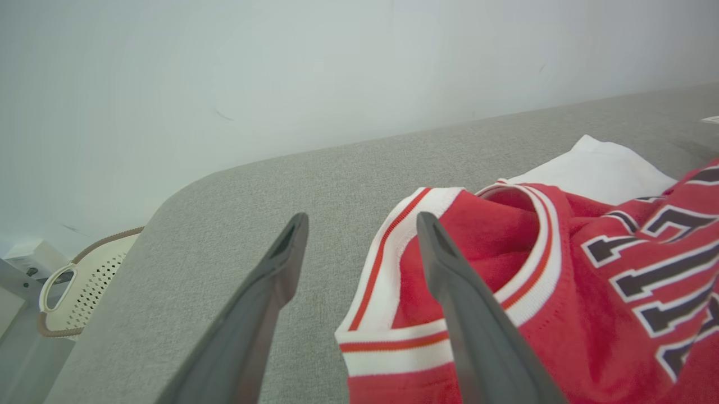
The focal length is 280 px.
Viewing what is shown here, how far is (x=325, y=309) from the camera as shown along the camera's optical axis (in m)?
0.18

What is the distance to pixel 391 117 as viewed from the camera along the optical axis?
48.9cm

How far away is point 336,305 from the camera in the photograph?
0.18 m

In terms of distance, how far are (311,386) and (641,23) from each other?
2.298 ft

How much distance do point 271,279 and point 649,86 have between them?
0.77m

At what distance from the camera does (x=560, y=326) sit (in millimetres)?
106

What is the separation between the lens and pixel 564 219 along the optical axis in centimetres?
13.6

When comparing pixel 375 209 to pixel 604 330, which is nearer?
pixel 604 330

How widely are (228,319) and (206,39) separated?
450 mm

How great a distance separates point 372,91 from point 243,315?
1.451 ft

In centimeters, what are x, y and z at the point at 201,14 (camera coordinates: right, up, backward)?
(-21.4, 24.5, -36.9)

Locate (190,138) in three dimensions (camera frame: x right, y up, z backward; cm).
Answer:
(-29.2, 9.5, -47.6)

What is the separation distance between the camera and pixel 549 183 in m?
0.23

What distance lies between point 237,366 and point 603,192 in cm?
26.8

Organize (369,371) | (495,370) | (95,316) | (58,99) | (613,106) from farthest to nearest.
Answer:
(58,99) > (613,106) > (95,316) > (369,371) > (495,370)

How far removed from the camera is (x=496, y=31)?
42.0 cm

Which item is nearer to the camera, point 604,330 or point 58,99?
point 604,330

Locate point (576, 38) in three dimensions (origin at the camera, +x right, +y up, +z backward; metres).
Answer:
(0.363, 0.256, -0.440)

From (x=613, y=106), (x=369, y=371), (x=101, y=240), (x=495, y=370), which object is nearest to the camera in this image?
(x=495, y=370)

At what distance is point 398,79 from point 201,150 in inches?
14.37

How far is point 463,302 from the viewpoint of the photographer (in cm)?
6.9

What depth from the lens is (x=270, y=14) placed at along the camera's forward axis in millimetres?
378

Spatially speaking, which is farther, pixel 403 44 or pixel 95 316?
pixel 403 44
